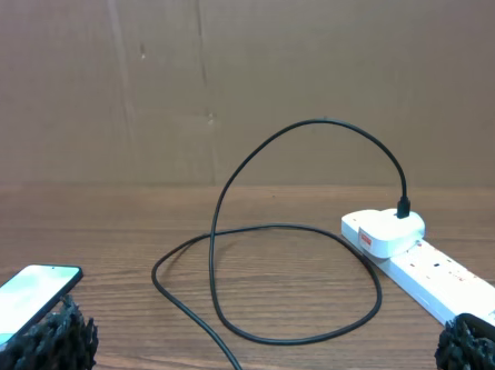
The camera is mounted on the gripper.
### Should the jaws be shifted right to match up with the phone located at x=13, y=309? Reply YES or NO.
NO

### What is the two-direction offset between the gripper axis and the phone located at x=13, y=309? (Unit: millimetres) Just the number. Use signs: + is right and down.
(-267, 181)

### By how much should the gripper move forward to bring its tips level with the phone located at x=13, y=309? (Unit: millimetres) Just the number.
209

